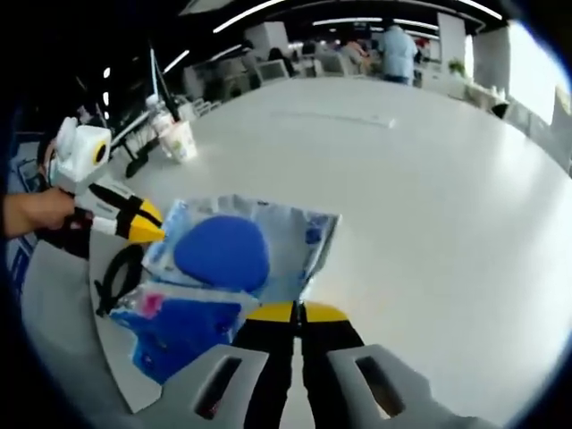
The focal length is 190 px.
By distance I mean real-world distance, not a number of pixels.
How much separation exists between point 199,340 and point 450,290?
197 millimetres

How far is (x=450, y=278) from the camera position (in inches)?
4.45

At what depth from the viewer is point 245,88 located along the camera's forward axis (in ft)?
10.90

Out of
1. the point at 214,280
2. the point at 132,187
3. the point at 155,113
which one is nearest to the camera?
the point at 214,280

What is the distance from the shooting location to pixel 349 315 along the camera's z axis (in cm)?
11.8

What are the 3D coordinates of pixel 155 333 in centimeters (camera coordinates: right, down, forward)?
(-12.2, 10.2, 10.7)

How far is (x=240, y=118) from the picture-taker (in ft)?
1.54

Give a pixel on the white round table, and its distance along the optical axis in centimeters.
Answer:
(420,197), 17.5 centimeters

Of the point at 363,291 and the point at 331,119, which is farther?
the point at 331,119

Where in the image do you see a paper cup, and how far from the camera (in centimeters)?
(181,138), 31.1 centimeters

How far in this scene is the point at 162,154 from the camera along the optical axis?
17.94 inches

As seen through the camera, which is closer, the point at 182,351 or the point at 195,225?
the point at 182,351

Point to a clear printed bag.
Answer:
(308,237)

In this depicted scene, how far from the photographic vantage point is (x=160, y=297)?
0.14 m

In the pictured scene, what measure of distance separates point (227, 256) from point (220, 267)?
0.039 feet

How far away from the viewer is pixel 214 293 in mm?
130

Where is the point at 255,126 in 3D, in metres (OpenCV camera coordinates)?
(-0.091, -0.208, 0.393)

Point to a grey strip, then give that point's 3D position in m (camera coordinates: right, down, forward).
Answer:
(335, 118), at (0.084, -0.203, 0.346)

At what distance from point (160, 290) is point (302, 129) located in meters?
0.34

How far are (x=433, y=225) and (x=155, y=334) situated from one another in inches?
10.87

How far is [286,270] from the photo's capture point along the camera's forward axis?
14.8 cm
